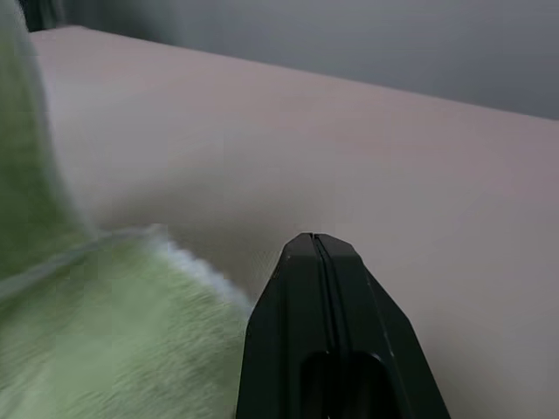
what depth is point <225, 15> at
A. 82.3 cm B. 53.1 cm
A
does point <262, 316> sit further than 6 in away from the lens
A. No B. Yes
A
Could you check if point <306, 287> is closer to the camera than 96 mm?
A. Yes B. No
A
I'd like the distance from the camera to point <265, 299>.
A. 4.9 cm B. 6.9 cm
B
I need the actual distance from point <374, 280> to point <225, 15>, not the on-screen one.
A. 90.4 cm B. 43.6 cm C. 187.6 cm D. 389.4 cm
A
